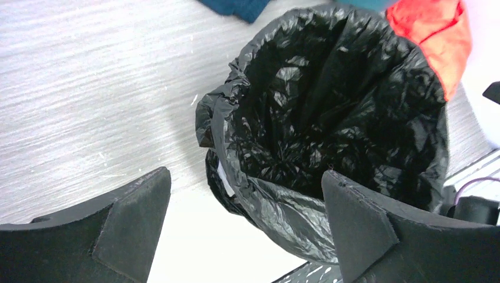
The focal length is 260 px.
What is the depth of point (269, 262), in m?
0.482
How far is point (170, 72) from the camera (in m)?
0.477
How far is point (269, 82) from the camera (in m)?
0.340
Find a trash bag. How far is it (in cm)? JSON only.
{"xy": [328, 101], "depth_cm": 36.1}
